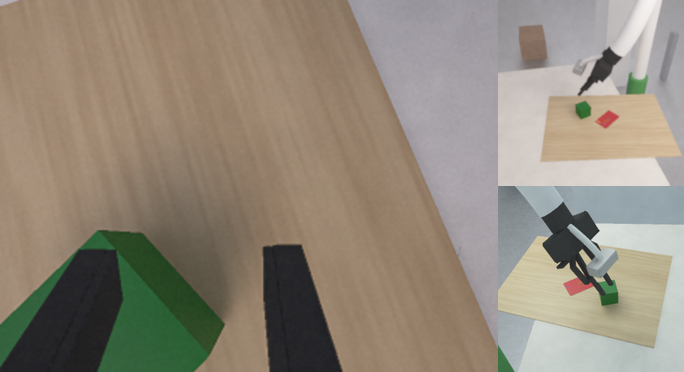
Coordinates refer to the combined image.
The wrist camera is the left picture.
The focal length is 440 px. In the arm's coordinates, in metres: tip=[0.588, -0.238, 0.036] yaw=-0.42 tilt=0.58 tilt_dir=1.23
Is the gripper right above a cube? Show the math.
Cube: pixel (142, 332)
Where the gripper would land: (227, 257)
Error right in the picture ≈ -0.019 m
Error up in the picture ≈ -0.016 m
Picture right, in the arm's axes = (cos(yaw), sin(yaw)) = (cos(-0.42), sin(-0.42)) = (0.913, -0.408)
Picture up, in the arm's axes = (-sin(yaw), cos(yaw)) = (0.408, 0.913)
Move = error right · picture right + error up · picture up = -0.019 · (0.913, -0.408) + (-0.016) · (0.408, 0.913) = (-0.024, -0.007) m
New position = tip + move = (0.588, -0.238) + (-0.024, -0.007) = (0.564, -0.245) m
Distance to move = √((-0.024)² + (-0.007)²) = 0.025 m
Lined up (within 0.02 m)? 0.025 ≥ 0.02, so no
